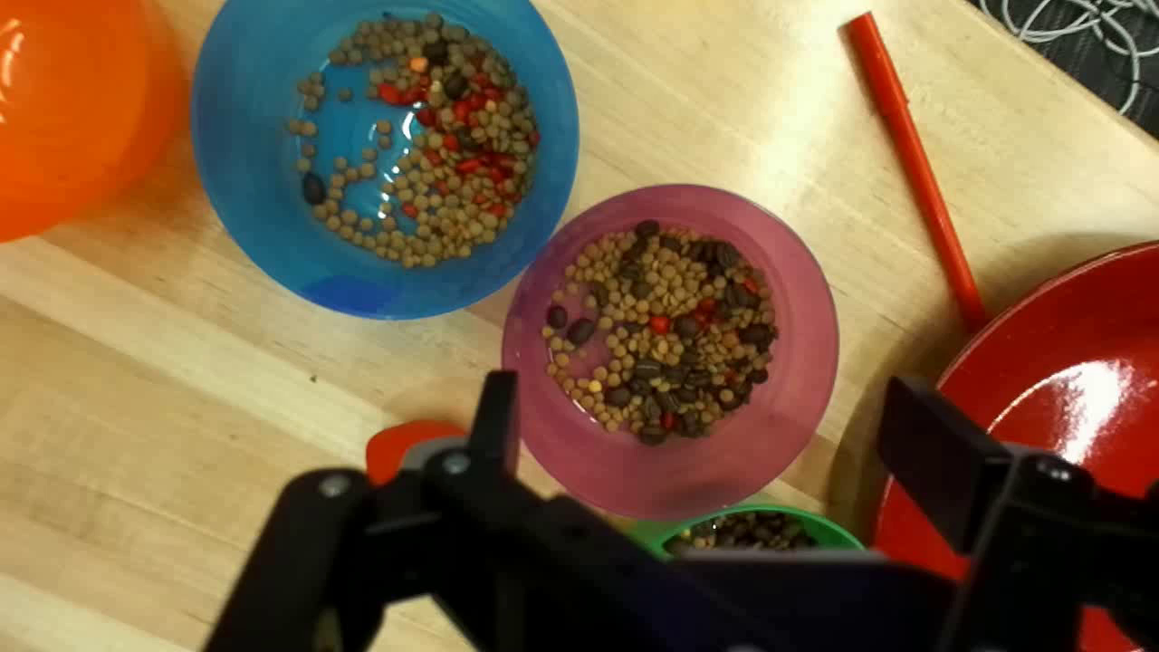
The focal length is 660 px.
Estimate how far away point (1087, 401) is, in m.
0.297
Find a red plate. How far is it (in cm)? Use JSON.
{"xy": [1052, 378], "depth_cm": 29.3}
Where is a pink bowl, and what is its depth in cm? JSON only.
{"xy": [674, 481], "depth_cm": 25.8}
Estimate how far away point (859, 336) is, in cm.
28.6
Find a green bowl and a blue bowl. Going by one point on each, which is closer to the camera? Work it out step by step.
Green bowl: pixel (822, 526), depth ≈ 25.3 cm
Blue bowl: pixel (272, 39), depth ≈ 22.7 cm
Compare the depths: 22.7 < 25.3
Closer: blue bowl
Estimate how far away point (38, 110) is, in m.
0.199
